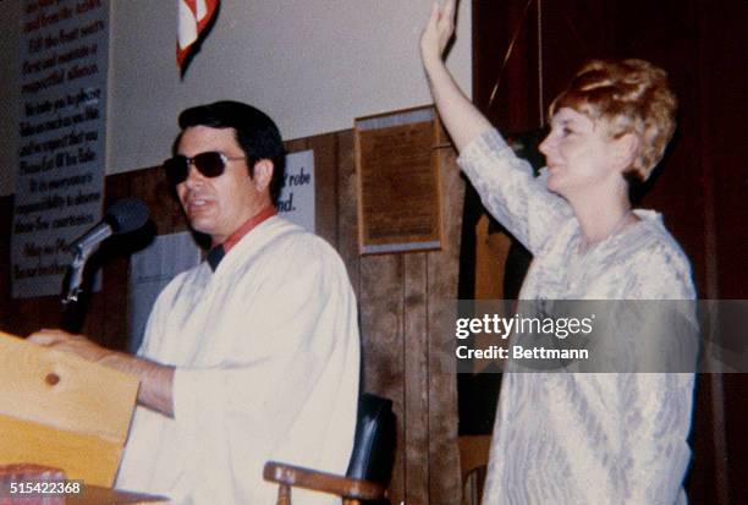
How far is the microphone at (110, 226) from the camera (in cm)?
228.3
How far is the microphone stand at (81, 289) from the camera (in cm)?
211.5
